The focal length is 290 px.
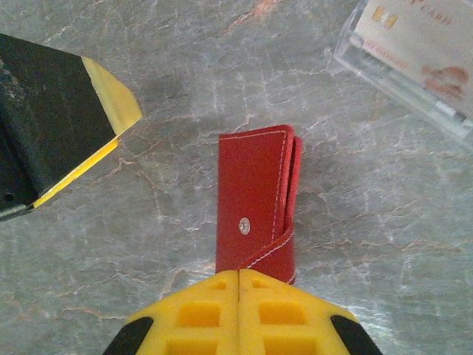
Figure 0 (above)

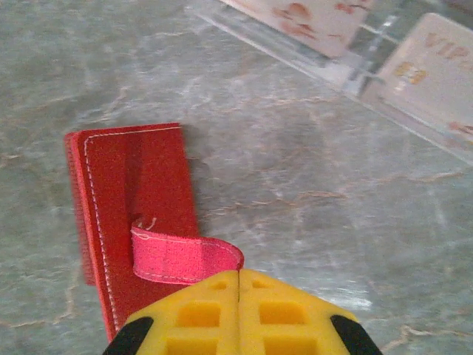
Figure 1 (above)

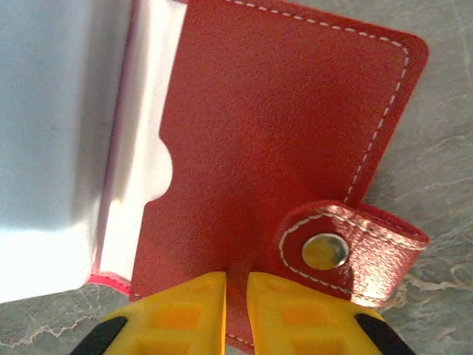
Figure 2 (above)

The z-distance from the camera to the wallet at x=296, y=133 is 7cm.
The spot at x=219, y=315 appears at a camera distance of 7cm.
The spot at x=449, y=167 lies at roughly 7cm from the camera.
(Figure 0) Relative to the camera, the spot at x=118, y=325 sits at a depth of 24cm.
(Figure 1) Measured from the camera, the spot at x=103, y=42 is 18cm away.
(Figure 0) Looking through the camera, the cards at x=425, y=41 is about 14cm away.
